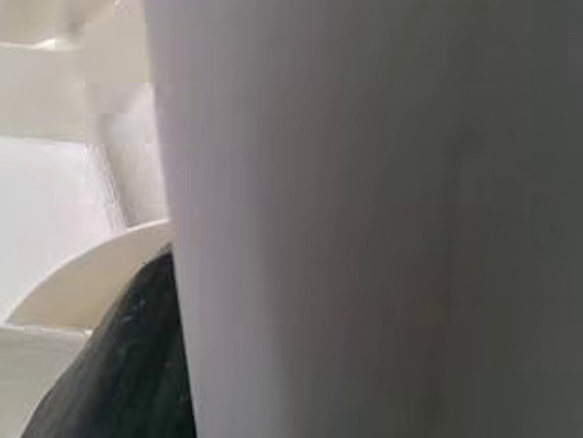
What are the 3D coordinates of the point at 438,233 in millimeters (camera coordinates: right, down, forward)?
(10, 1, 53)

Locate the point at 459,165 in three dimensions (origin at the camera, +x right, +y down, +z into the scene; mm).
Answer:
(11, -4, 51)

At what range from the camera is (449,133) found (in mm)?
50

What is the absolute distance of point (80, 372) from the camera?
0.066 m

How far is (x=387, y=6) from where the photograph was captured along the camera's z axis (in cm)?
4.6

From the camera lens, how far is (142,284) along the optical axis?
0.235ft

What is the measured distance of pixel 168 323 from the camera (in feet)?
0.219

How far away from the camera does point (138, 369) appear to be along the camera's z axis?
6.4 cm

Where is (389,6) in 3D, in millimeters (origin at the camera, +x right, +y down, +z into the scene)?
(6, -13, 46)

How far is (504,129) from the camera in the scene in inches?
1.93

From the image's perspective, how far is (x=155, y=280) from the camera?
0.234ft

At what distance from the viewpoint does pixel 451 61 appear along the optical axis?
0.048 meters
